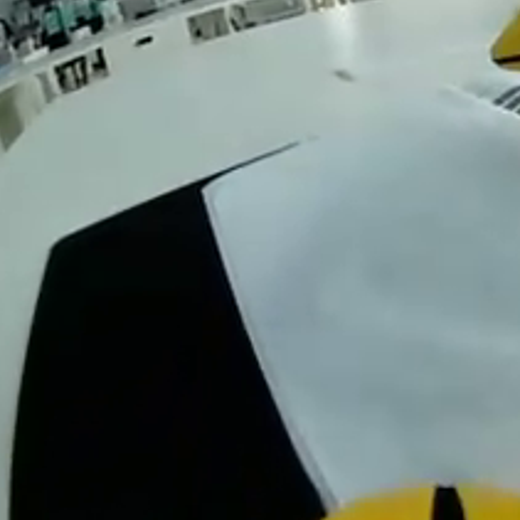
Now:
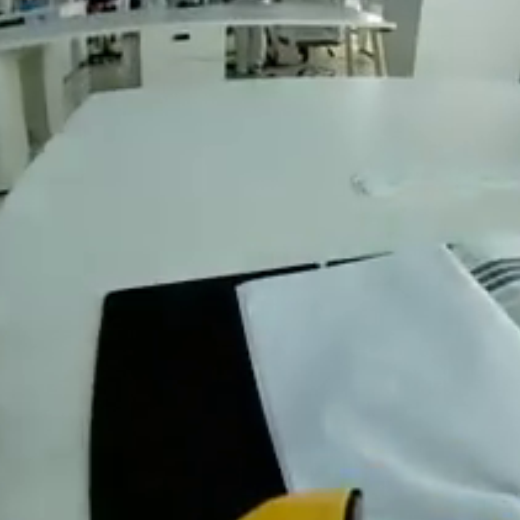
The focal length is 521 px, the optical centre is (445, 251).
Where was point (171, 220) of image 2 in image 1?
[130, 159]
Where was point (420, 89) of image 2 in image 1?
[393, 1]
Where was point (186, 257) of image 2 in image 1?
[145, 183]
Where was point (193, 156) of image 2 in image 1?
[155, 105]
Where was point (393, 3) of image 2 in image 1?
out of view
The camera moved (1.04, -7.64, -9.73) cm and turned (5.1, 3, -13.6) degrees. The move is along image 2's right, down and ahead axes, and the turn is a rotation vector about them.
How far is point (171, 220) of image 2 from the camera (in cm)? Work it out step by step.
Same point in image 1: (130, 159)
Lens distortion: too large to triangulate
Depth by eye ≈ 46.6 cm
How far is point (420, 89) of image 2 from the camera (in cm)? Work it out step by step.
Same point in image 1: (393, 1)
Lens distortion: too large to triangulate
Depth by eye ≈ 105.0 cm
